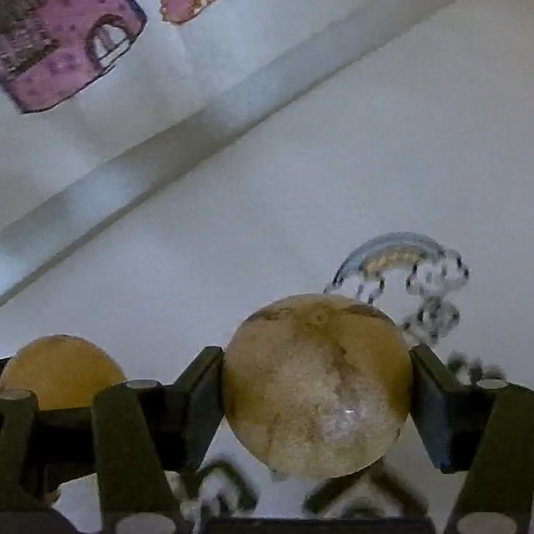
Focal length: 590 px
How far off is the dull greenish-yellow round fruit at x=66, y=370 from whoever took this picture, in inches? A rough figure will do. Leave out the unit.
6
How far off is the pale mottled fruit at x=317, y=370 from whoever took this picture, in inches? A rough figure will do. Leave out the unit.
5
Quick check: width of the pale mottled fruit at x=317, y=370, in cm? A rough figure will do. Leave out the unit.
4
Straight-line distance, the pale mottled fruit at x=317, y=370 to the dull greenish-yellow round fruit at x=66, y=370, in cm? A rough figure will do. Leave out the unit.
9
